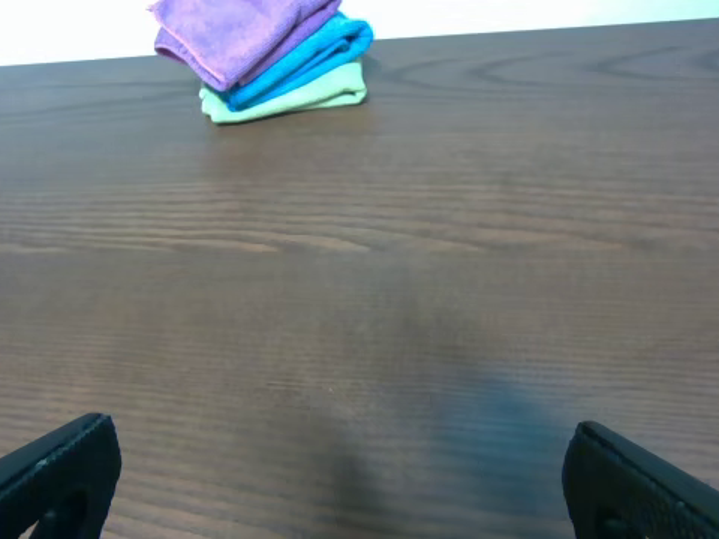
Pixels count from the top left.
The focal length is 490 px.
Need to know the nearer one: the spot at pixel (522, 485) or the spot at pixel (125, 333). Answer: the spot at pixel (522, 485)
Estimate how far from the lens the spot at pixel (475, 304) is. Answer: approx. 0.284 m
Is it the spot at pixel (614, 237) or the spot at pixel (625, 431) that's farther from the camera? Answer: the spot at pixel (614, 237)
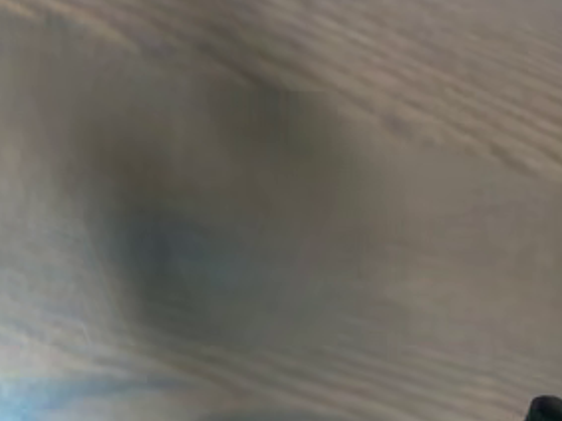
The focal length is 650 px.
Need to know the nearer one: the spot at pixel (445, 60) or the spot at pixel (32, 221). Answer: the spot at pixel (32, 221)
Estimate how far from the lens the spot at pixel (52, 277) is. Answer: approx. 0.333 m
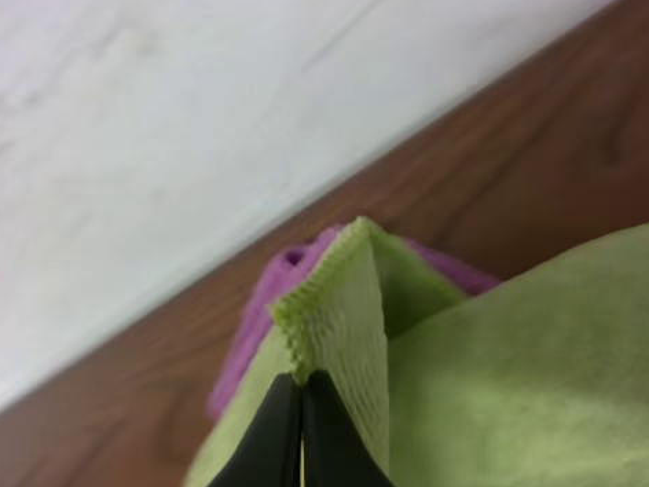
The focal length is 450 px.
Need to know the nearer one: the spot at pixel (615, 156) or the spot at pixel (426, 167). Answer: the spot at pixel (615, 156)
Estimate how far from the lens the spot at pixel (568, 58) is. Answer: approx. 0.199 m
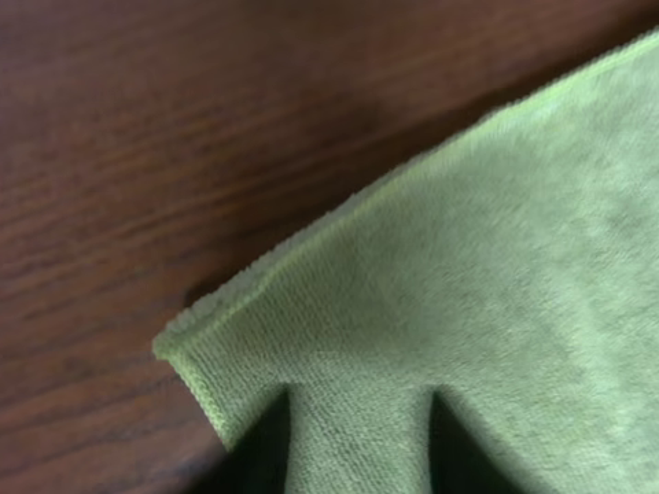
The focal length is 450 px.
Estimate how far from the lens the spot at pixel (564, 96) is. Answer: approx. 0.162 m
